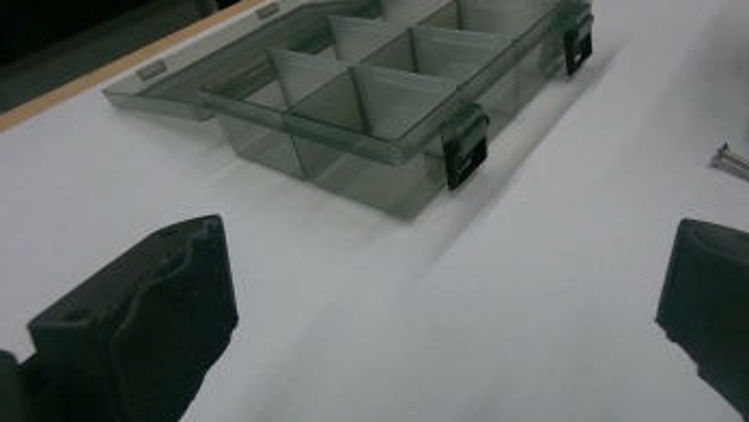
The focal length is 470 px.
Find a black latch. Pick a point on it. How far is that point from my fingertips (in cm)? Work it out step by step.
Where the fingertips would meet: at (433, 236), depth ≈ 10.8 cm
Black latch: at (465, 145), depth ≈ 19.8 cm
Ahead = object depth - fingertip depth = 19.8 - 10.8 = 9.0 cm
Right of the fingertips ≈ 1.8 cm
Down from the fingertips ≈ -4.2 cm
Total distance = √(ahead² + right² + down²) = √(9.0² + 1.8² + (-4.2)²) = 10.1 cm
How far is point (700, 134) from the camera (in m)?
0.223
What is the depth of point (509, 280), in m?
0.177
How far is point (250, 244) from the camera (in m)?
0.211
